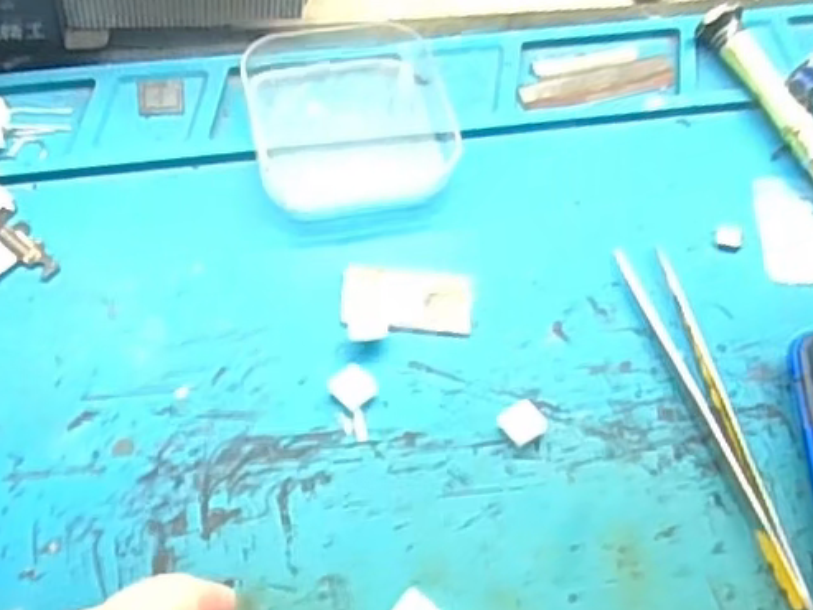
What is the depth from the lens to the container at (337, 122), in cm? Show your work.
Edge pixels: (248, 121), (458, 122)
Real size parallel to the image plane ≈ 6.7 cm
Size in pixels = √((458 − 248)² + (122 − 121)²) = 210 px
Focal length ≈ 970 px
Depth = focal length × real size / size in pixels = 970 × 6.7 / 210 = 30.9 cm
